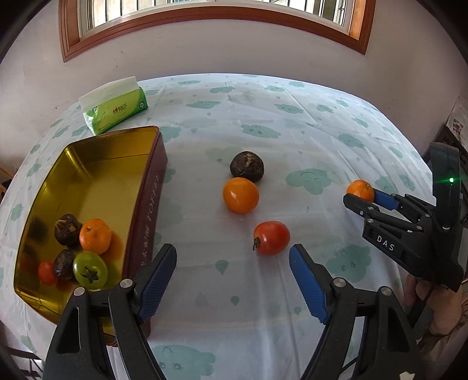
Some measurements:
Question: What's the grasp width for the red tomato, in mm? A rough figure will do. Spell it out.
Answer: thirty-four millimetres

Question: Which is farther from the spot the photo was taken from, the desk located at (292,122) or the red tomato?
Answer: the desk

Question: Estimate the camera's range to the toffee tin. I need it in mm. A rough figure will do. Spell it out.
Answer: one hundred sixty-eight millimetres

Question: Does the dark wrinkled fruit located at (248,167) or the smooth orange fruit located at (241,195) sit farther from the camera?
Answer: the dark wrinkled fruit

